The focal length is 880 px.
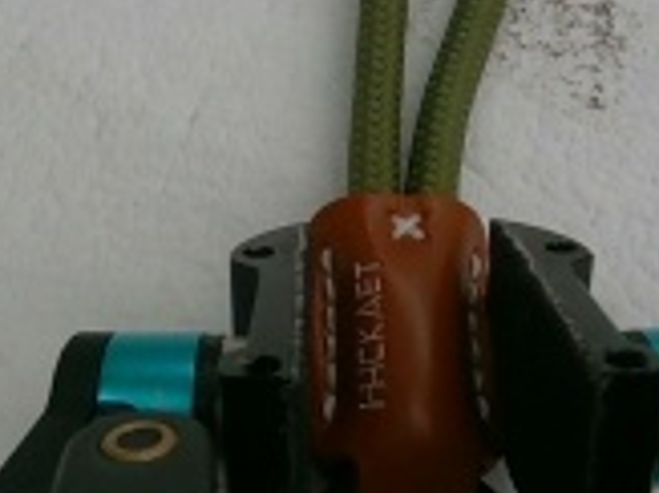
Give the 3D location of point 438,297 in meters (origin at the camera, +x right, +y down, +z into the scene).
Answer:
(0.011, 0.005, 0.091)

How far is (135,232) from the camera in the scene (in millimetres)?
119

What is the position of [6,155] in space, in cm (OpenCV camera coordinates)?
(-4.6, -1.3, 12.4)

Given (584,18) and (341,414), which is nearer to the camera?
(341,414)

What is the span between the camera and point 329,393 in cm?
8.8

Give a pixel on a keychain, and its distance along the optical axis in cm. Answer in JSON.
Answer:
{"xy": [394, 361], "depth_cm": 8.8}

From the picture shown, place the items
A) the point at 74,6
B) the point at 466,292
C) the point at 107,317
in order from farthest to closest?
the point at 74,6 > the point at 107,317 > the point at 466,292

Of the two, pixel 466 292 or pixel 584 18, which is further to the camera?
pixel 584 18

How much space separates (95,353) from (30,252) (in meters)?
0.043

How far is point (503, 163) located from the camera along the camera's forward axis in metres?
0.125

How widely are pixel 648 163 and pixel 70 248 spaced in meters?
0.081

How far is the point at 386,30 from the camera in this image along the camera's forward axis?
0.113m

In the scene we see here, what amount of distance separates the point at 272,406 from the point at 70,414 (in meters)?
0.019

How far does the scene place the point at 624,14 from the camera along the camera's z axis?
13.7 cm

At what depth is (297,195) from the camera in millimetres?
122

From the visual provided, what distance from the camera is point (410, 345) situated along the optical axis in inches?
3.50

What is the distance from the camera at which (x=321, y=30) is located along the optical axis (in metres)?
0.135
